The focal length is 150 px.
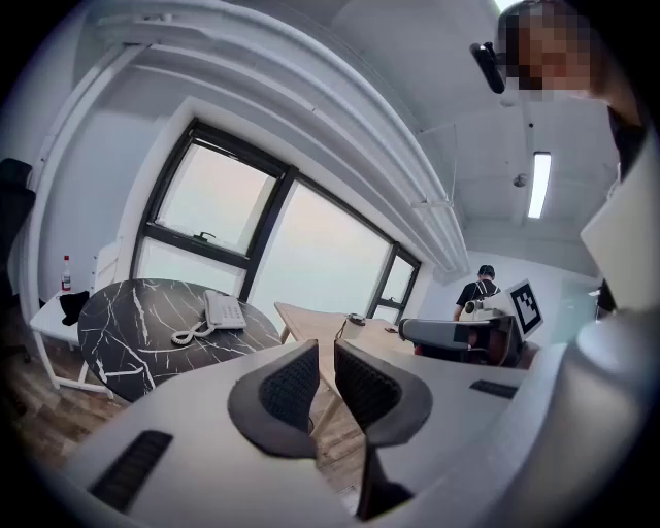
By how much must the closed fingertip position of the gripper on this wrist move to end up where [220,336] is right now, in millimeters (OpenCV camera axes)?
(-404, 214, 363)

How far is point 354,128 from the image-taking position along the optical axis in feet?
2.682

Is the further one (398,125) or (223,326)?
(398,125)

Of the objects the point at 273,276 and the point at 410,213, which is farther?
the point at 410,213

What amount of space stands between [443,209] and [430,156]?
0.920 meters

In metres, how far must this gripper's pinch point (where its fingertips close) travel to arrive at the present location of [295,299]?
1.464

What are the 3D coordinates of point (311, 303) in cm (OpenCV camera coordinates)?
(-17.2, 42.2, 160.6)

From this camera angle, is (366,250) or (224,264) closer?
(224,264)

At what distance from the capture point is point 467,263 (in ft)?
7.343

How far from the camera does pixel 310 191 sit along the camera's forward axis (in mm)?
1411

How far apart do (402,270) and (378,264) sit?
25.88 inches

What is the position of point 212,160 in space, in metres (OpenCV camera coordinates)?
(-0.901, -0.810, 0.917)

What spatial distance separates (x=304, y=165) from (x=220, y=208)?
0.754 m

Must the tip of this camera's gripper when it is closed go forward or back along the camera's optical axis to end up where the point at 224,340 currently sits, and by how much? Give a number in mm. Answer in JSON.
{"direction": "forward", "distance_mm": 355}

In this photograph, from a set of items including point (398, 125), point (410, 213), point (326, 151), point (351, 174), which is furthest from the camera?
point (410, 213)

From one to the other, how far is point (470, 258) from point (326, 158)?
3.498m

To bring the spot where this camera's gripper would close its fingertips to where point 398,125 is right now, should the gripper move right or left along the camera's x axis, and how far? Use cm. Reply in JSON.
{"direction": "right", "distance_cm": 41.3}

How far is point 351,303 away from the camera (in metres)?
1.904

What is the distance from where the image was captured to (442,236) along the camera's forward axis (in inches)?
71.46

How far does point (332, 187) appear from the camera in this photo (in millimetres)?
1341

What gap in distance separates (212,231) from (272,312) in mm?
887

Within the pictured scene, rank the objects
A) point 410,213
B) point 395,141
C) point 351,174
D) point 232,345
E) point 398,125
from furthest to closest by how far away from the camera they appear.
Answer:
point 410,213 → point 351,174 → point 395,141 → point 398,125 → point 232,345

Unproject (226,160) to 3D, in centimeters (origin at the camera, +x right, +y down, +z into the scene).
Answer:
(-80.7, -82.2, 96.9)

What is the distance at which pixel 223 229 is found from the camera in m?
1.085

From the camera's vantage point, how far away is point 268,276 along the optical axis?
4.376 feet

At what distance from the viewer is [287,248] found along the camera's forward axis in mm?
1387

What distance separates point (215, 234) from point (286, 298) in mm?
842
